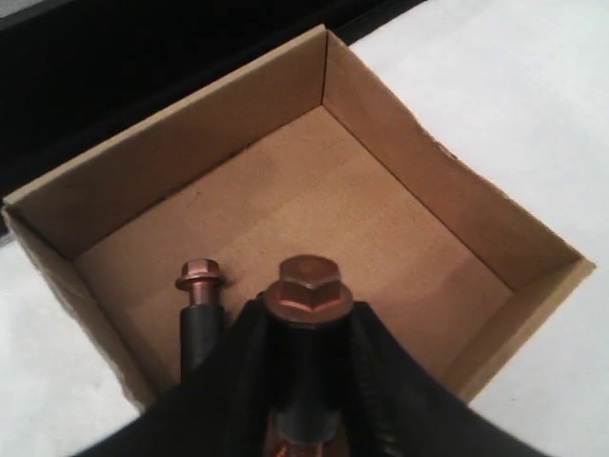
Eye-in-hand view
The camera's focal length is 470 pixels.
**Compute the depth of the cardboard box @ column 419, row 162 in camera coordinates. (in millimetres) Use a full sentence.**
From the lens, the cardboard box @ column 419, row 162 is about 203 mm away.

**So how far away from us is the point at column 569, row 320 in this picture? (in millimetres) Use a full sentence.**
Looking through the camera, the point at column 569, row 320 is about 204 mm away.

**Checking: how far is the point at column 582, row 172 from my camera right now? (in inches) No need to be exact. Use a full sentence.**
From the viewpoint of this photo, the point at column 582, row 172 is 9 in away.

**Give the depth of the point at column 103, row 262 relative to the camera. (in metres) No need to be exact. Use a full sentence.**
The range from the camera to the point at column 103, row 262 is 0.20 m.

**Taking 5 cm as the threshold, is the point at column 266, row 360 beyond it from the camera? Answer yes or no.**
yes

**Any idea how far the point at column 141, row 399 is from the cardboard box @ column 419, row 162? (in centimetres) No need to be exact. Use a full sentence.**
The straight-line distance between the point at column 141, row 399 and the cardboard box @ column 419, row 162 is 14 cm.

